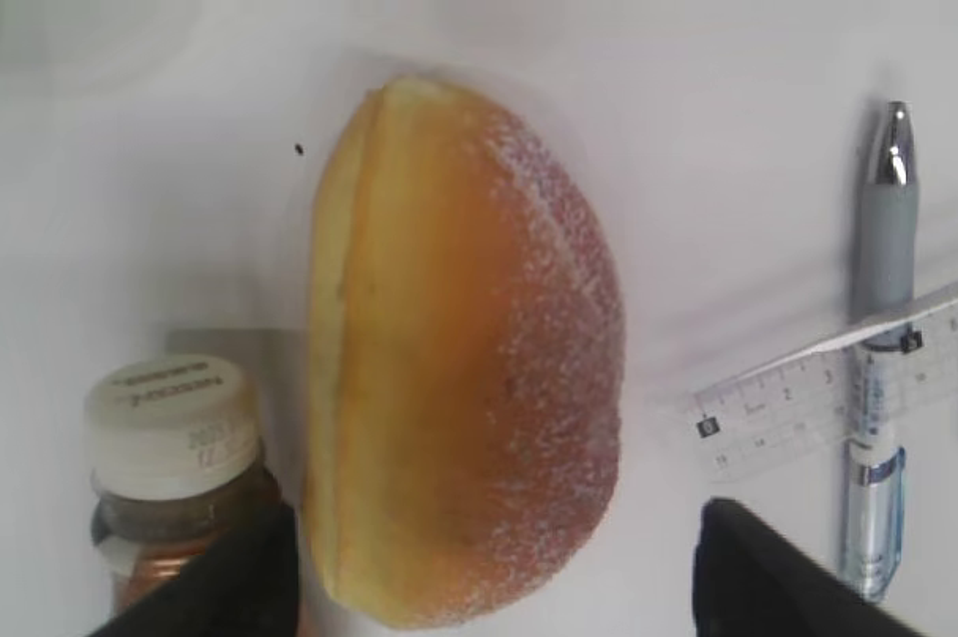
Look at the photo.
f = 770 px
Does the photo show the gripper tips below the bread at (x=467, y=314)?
Yes.
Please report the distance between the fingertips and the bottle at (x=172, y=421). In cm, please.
The gap is 6.8 cm.
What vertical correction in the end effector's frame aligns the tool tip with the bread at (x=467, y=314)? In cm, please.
The gripper should go 3.5 cm up.
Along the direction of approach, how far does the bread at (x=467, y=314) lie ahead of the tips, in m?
0.014 m more.
